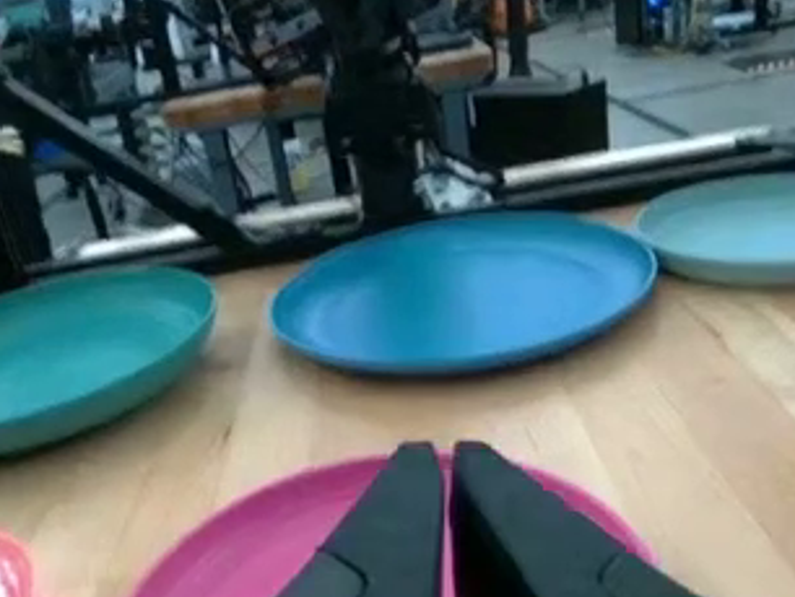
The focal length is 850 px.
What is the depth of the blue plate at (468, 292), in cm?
55.9
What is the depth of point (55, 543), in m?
0.406
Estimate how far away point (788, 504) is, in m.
0.339
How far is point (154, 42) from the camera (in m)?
2.554
